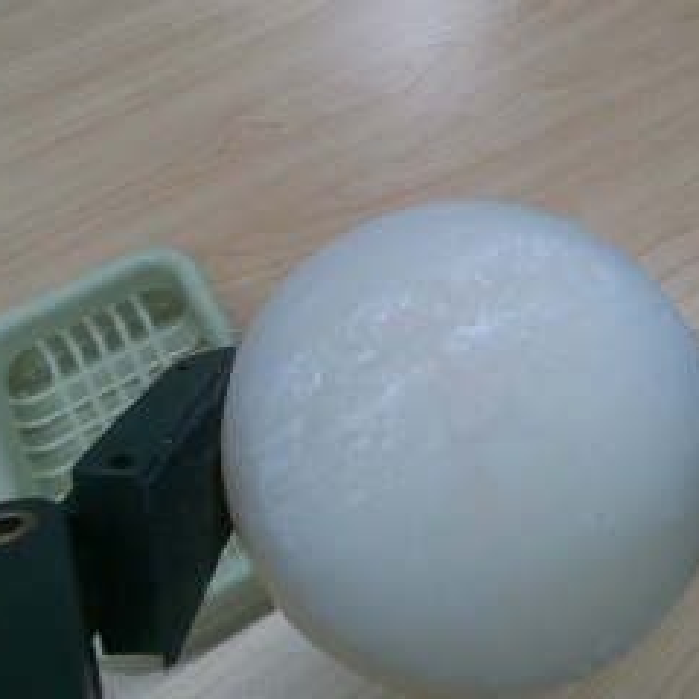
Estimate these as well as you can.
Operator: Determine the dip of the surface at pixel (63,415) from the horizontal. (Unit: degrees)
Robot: 4 deg.
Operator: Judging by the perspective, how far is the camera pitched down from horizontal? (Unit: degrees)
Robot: 63 deg.
